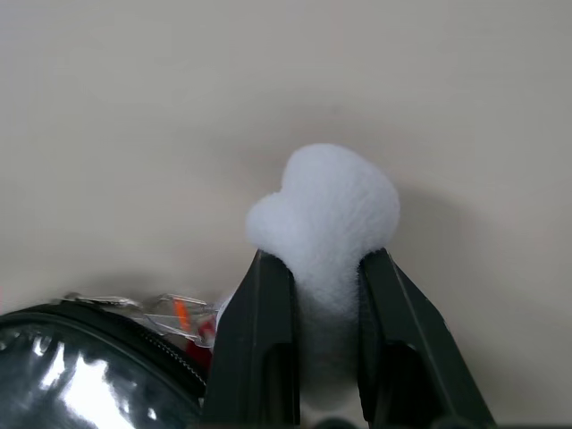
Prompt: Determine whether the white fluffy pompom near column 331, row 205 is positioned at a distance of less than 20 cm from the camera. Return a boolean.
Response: True

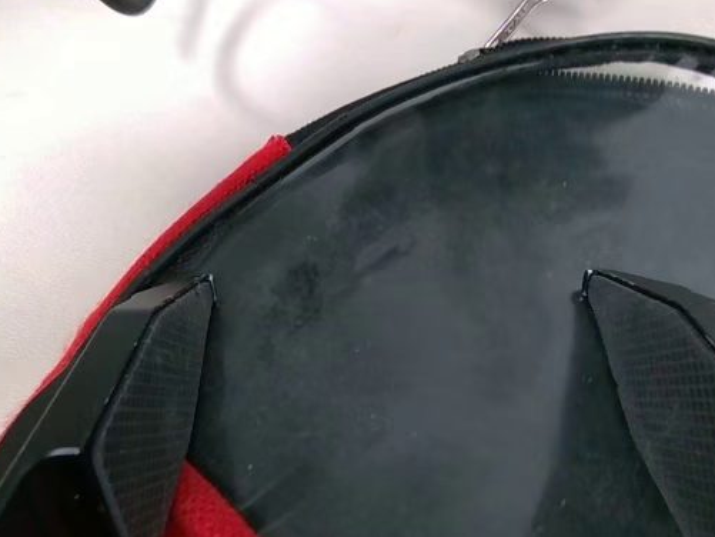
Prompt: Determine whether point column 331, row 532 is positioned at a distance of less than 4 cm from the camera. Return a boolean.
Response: False

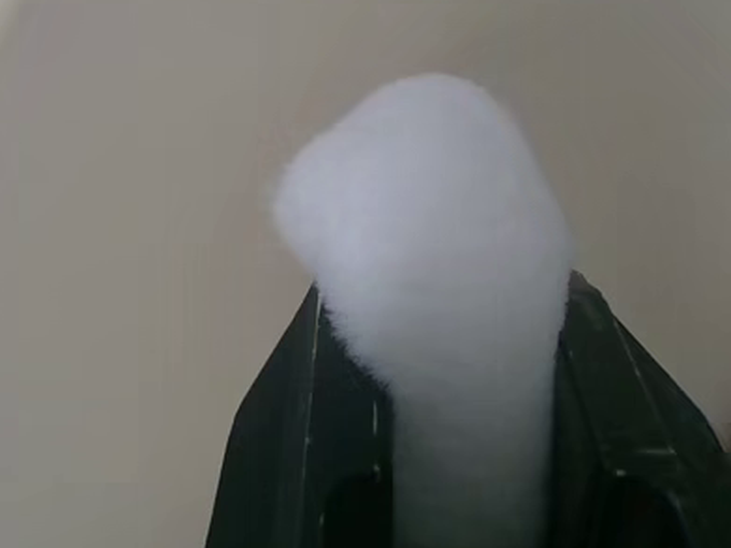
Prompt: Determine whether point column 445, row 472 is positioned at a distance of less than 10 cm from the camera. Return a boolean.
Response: True

